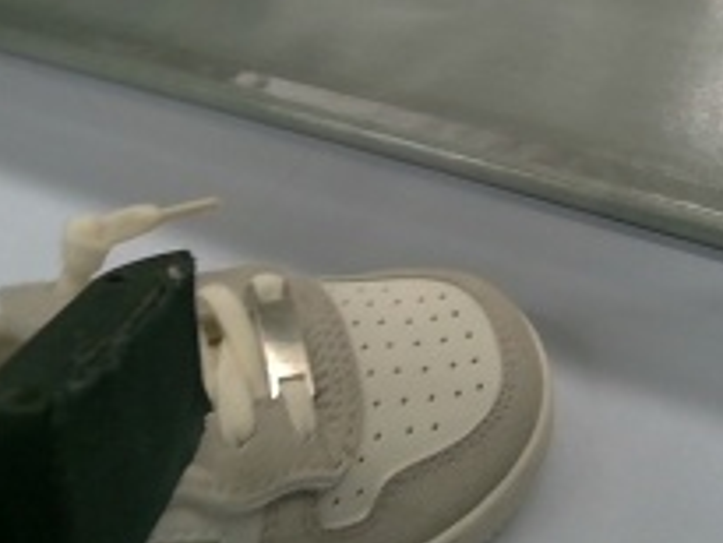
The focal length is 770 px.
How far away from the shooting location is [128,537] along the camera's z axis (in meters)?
0.077

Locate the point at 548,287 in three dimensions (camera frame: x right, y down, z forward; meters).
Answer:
(0.055, 0.005, 0.221)

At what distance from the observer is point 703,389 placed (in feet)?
0.636

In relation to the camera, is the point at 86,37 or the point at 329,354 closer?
the point at 329,354

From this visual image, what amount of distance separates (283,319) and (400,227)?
3.72 inches

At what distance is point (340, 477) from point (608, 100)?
0.617 ft

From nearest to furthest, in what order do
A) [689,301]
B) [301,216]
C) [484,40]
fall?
[689,301]
[301,216]
[484,40]

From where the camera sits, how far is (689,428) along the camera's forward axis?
188 mm

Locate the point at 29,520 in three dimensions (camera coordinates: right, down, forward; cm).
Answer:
(-2.8, 2.1, 6.8)

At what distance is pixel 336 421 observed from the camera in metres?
0.145

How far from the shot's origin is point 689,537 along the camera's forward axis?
0.171m

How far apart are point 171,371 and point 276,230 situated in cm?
15.8

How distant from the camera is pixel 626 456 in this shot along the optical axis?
18.5 cm

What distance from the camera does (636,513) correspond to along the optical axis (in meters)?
0.176

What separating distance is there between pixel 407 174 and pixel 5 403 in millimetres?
199

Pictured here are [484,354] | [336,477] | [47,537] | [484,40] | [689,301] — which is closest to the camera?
[47,537]

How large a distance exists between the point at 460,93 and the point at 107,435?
0.230 metres

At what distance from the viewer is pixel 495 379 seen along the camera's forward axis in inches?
6.32

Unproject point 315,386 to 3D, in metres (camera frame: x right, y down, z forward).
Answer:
(-0.008, 0.022, 0.146)

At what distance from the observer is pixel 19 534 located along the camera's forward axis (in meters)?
0.068

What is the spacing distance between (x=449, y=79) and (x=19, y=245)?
0.522 feet

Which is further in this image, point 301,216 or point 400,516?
point 301,216

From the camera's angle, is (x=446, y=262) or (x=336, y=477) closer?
(x=336, y=477)
